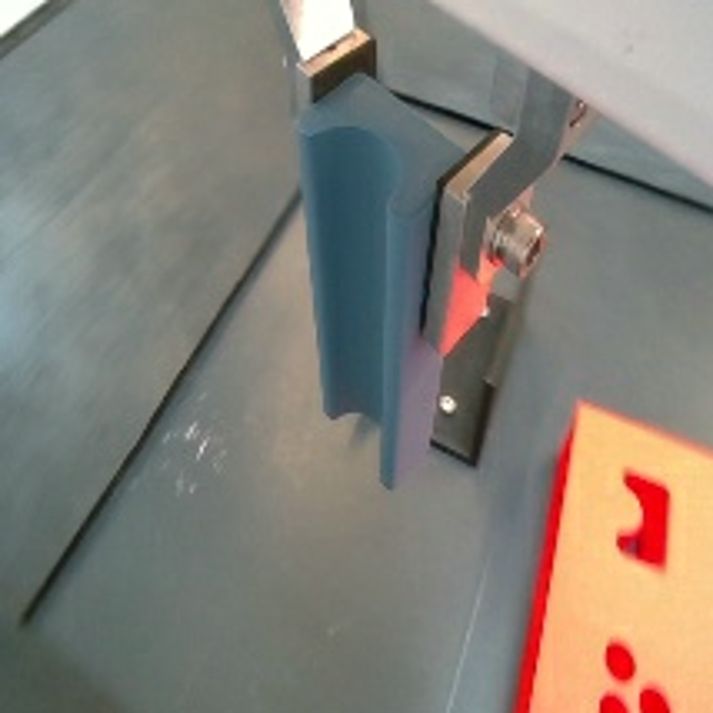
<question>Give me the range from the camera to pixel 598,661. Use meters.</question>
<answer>It's 0.26 meters away.</answer>
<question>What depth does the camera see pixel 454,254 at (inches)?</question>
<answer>About 4 inches from the camera.</answer>
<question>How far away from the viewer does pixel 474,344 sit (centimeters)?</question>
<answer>Approximately 41 centimeters.</answer>
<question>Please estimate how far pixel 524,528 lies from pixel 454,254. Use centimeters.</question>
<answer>Straight line: 27 centimeters.</answer>
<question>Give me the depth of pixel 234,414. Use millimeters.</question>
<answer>About 394 millimeters from the camera.</answer>
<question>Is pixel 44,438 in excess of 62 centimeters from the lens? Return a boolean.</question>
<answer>false</answer>
